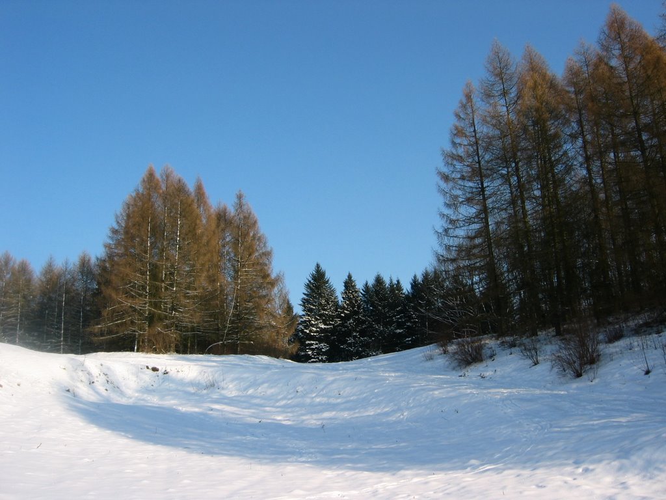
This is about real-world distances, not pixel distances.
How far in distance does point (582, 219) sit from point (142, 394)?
66.8ft

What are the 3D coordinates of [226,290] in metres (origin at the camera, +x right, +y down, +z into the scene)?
(-7.36, 2.81, 31.27)

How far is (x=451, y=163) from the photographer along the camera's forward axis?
23922 mm

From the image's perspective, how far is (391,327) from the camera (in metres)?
51.0

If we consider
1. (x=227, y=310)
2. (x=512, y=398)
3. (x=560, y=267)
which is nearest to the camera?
(x=512, y=398)

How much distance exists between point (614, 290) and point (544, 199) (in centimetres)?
520

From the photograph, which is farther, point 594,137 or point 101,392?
point 594,137

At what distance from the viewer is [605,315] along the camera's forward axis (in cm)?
1925

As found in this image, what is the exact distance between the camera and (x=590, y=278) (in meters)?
20.8

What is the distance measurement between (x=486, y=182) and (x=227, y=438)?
57.1 ft

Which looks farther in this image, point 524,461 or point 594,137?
point 594,137

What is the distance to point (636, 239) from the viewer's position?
18.4 meters

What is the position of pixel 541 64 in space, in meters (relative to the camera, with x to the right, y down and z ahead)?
(10.66, -9.50, 23.11)

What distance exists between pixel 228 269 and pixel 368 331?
23.9 m

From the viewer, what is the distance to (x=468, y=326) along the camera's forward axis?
79.3ft

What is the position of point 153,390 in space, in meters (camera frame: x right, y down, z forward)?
(-6.97, 5.47, 17.56)

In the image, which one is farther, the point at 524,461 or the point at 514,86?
the point at 514,86

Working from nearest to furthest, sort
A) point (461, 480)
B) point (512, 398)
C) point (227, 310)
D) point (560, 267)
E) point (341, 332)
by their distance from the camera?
point (461, 480) → point (512, 398) → point (560, 267) → point (227, 310) → point (341, 332)

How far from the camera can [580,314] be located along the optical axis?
17.1 meters

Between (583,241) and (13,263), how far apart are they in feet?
186

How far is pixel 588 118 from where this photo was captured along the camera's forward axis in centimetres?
2184

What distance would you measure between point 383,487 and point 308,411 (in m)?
8.19

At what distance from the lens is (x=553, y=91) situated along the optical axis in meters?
22.8
